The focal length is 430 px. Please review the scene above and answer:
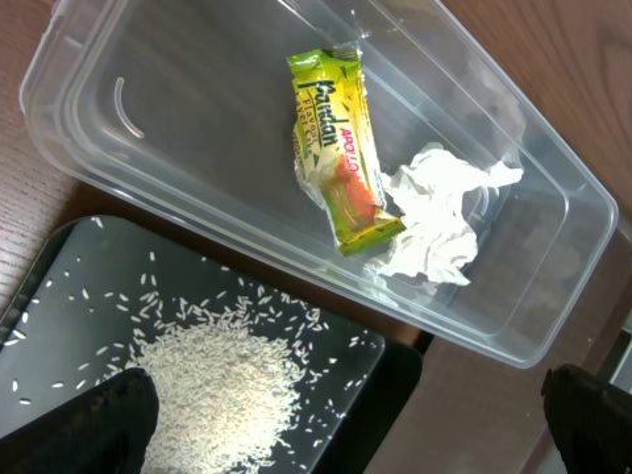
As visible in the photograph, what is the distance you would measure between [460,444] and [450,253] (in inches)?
10.22

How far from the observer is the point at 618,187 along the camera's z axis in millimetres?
452

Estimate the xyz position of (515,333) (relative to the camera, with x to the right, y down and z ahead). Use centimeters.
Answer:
(14.5, 7.0, 29.9)

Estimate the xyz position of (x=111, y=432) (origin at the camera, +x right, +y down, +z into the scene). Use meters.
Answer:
(-0.038, 0.036, 0.081)

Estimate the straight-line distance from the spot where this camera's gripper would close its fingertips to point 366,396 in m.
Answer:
0.291

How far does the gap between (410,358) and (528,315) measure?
0.348 ft

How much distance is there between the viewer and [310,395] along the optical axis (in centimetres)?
34.2

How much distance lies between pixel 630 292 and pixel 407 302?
360mm

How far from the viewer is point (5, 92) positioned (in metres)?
0.215

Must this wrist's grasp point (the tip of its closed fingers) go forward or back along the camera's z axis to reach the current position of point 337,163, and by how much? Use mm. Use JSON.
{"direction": "forward", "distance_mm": 175}

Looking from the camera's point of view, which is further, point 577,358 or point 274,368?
point 577,358

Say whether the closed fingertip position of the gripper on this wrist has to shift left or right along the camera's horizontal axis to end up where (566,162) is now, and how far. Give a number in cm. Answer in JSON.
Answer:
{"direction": "right", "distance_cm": 15.2}

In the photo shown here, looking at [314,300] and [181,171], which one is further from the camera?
[314,300]

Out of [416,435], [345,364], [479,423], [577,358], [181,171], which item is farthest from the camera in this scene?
[577,358]

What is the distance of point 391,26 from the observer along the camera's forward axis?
271mm

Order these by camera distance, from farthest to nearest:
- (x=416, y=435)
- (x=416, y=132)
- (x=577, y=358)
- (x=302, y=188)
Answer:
1. (x=577, y=358)
2. (x=416, y=435)
3. (x=416, y=132)
4. (x=302, y=188)

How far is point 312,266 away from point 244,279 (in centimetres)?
4.7

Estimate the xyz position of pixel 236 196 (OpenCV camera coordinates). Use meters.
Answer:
(-0.049, -0.025, 0.272)

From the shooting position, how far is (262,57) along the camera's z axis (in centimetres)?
25.8

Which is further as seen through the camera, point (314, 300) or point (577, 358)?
point (577, 358)

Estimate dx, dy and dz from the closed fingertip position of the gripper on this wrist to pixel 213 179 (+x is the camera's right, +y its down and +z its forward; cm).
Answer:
(-6.7, -6.9, 16.9)

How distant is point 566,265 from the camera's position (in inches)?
11.49

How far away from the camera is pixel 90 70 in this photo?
0.221 m

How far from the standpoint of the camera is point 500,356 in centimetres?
27.9

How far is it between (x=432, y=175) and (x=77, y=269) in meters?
0.225

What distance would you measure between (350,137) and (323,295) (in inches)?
4.81

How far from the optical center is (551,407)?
9.0cm
